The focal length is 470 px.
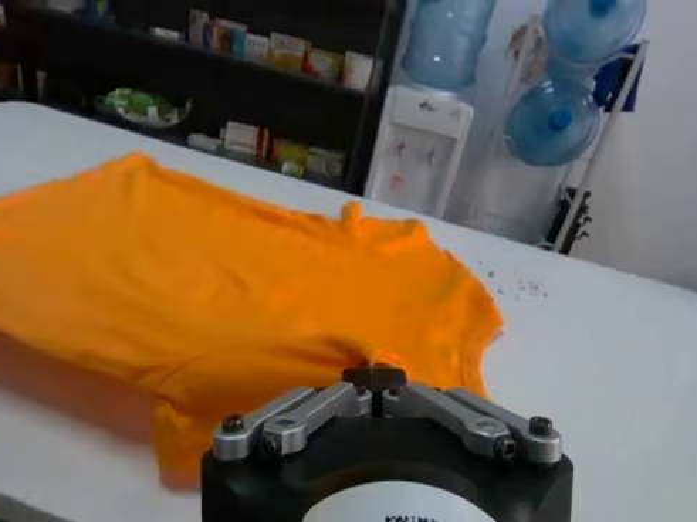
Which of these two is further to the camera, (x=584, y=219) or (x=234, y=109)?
(x=234, y=109)

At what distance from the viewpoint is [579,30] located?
132.1cm

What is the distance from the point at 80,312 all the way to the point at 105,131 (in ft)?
1.77

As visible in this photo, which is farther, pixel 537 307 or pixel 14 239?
pixel 537 307

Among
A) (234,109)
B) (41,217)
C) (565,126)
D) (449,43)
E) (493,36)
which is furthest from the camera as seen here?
(234,109)

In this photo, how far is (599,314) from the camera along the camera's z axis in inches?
21.79

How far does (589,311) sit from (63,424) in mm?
541

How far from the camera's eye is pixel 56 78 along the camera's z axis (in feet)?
6.79

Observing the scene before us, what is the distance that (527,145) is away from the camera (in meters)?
1.53

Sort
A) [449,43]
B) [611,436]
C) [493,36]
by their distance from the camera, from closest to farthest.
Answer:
1. [611,436]
2. [449,43]
3. [493,36]

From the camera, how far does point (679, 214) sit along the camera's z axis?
6.083 ft

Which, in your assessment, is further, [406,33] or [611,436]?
[406,33]

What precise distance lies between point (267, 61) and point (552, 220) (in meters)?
1.33

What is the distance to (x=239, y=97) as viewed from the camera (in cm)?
201.9

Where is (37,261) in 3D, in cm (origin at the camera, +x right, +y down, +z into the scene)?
(-27.3, 0.1, 40.5)

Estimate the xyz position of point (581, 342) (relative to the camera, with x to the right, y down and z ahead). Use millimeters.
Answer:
(245, 86, 486)

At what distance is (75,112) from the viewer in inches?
77.89

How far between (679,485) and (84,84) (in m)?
2.47

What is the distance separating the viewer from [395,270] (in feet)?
1.78

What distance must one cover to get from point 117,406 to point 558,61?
161.1cm

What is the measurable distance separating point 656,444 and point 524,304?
7.86 inches

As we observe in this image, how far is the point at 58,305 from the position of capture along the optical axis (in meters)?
0.36

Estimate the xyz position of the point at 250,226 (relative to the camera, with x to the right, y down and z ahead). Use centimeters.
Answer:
(-12.0, -4.2, 56.9)
